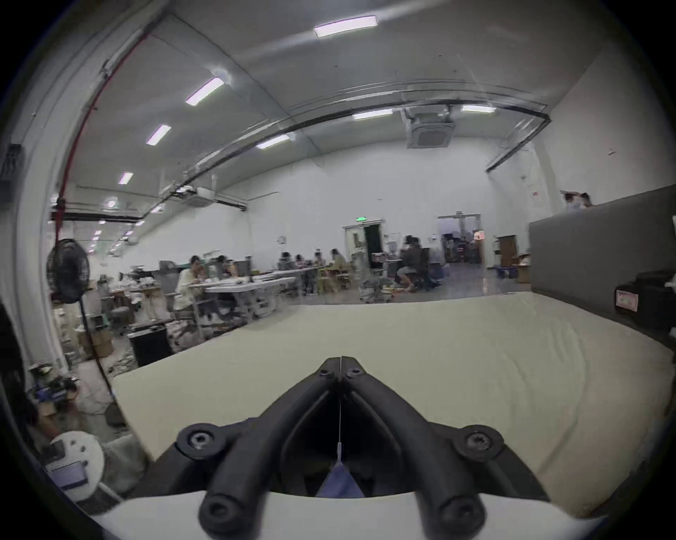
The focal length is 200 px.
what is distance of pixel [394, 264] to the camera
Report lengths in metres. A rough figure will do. 4.48 m
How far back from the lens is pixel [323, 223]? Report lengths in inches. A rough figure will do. 300 in
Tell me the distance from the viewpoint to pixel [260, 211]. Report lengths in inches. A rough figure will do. 329 in
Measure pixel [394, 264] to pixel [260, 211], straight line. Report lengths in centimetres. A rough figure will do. 670 cm
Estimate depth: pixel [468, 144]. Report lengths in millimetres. 5744 mm
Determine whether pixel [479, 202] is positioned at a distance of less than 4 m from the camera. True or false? false
